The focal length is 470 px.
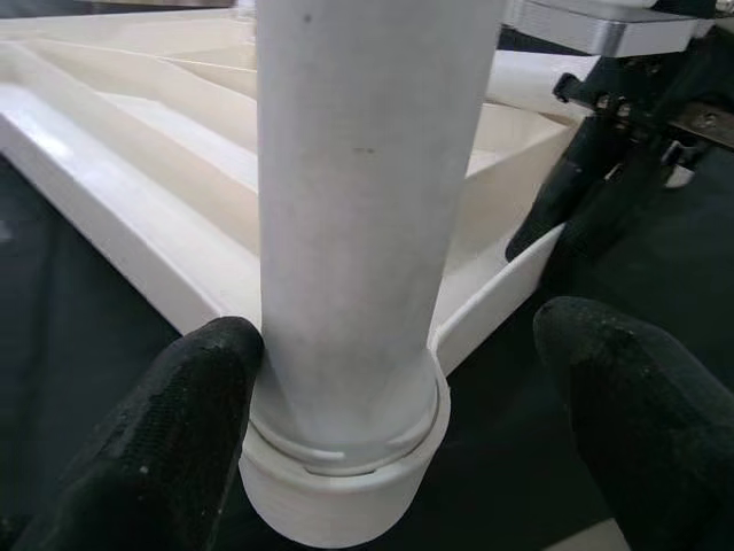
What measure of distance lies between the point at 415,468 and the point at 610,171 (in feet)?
0.555

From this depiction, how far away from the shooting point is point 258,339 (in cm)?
9.0

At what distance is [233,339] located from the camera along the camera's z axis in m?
0.081

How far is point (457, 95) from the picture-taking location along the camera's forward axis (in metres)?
0.067

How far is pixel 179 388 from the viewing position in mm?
68

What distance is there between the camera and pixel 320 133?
0.216ft

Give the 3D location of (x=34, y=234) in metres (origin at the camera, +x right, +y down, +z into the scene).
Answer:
(-0.154, -0.019, 0.213)

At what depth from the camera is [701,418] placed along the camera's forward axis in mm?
59

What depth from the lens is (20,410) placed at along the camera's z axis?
0.483 ft

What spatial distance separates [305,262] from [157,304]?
0.113 meters

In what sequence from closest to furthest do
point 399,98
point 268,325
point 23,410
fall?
point 399,98, point 268,325, point 23,410

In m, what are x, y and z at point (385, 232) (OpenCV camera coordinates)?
(0.002, -0.007, 0.072)

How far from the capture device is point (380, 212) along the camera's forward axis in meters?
0.070

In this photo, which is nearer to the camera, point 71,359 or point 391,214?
point 391,214

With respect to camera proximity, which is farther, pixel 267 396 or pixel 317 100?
pixel 267 396

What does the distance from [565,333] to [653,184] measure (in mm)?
143

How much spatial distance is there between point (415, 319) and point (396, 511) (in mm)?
52

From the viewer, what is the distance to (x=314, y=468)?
0.094m

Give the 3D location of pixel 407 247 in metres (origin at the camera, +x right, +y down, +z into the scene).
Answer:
(0.005, -0.005, 0.074)

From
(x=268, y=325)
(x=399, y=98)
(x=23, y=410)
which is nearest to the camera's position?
(x=399, y=98)

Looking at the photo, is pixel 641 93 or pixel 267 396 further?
pixel 641 93

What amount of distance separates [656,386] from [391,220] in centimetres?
4.4

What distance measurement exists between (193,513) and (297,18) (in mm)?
67
